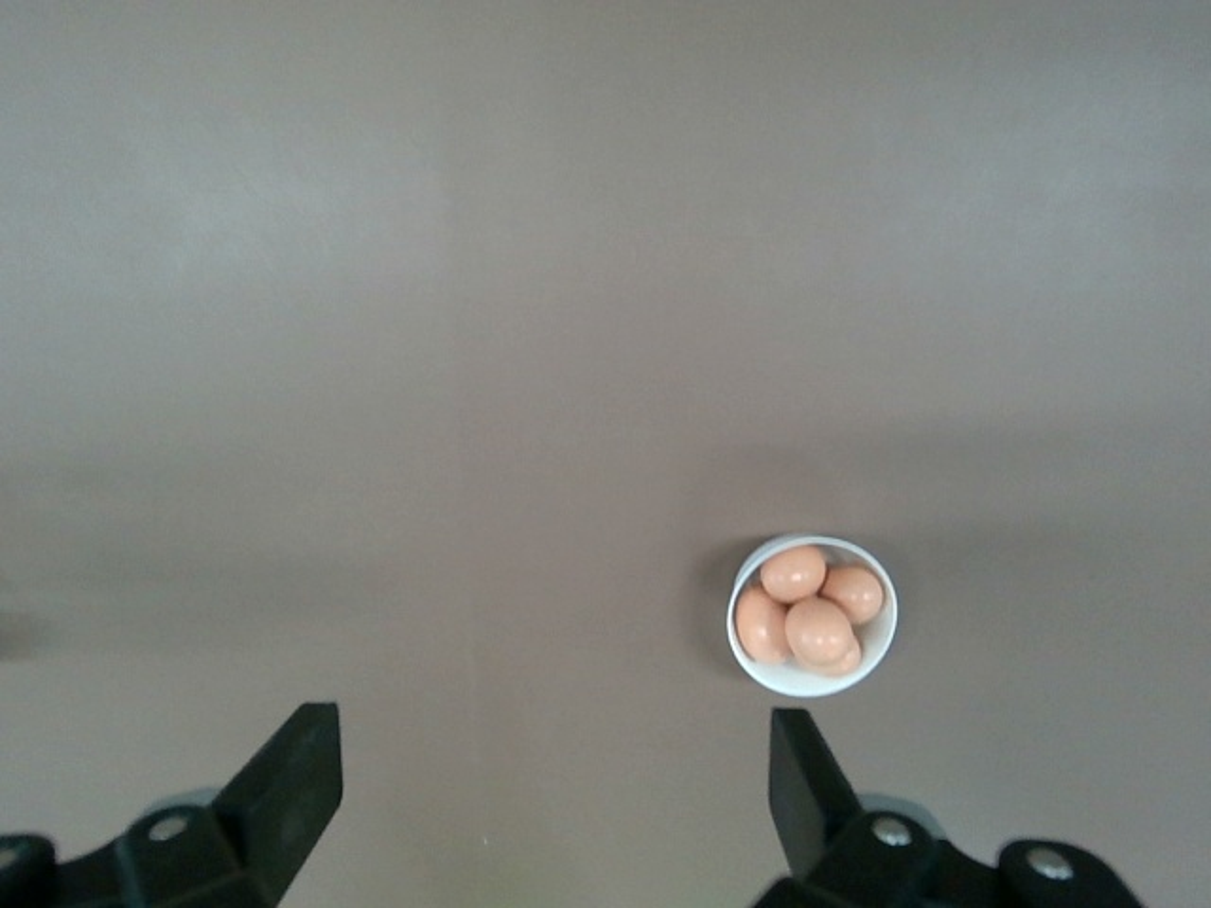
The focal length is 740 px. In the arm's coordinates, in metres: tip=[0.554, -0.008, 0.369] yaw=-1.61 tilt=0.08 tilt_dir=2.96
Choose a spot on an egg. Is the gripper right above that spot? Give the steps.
Egg: pixel (791, 576)
Spot straight below the gripper: (595, 438)
Offset right in the image ~ 0.133 m
Offset up in the image ~ -0.089 m
Image right, in the arm's axes = (cos(yaw), sin(yaw)) = (cos(-1.61), sin(-1.61)) = (-0.039, -0.999)
Image up, in the arm's axes = (-sin(yaw), cos(yaw)) = (0.999, -0.039)
Move = offset right * image right + offset up * image up = 0.133 * (-0.039, -0.999) + (-0.089) * (0.999, -0.039) = (-0.094, -0.129) m
Target = tip + move = (0.554, -0.008) + (-0.094, -0.129) = (0.460, -0.137) m
Length of the move = sqrt((-0.094)**2 + (-0.129)**2) = 0.160 m
Lined up (within 0.02 m)? 0.160 >= 0.02, so no
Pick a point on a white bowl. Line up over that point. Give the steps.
White bowl: pixel (788, 680)
Spot straight below the gripper: (595, 438)
Offset right in the image ~ 0.136 m
Offset up in the image ~ -0.170 m
Image right, in the arm's axes = (cos(yaw), sin(yaw)) = (cos(-1.61), sin(-1.61)) = (-0.039, -0.999)
Image up, in the arm's axes = (-sin(yaw), cos(yaw)) = (0.999, -0.039)
Move = offset right * image right + offset up * image up = 0.136 * (-0.039, -0.999) + (-0.170) * (0.999, -0.039) = (-0.175, -0.129) m
Target = tip + move = (0.554, -0.008) + (-0.175, -0.129) = (0.379, -0.137) m
Length of the move = sqrt((-0.175)**2 + (-0.129)**2) = 0.217 m
Lined up to begin with (within 0.02 m)? 0.217 >= 0.02, so no
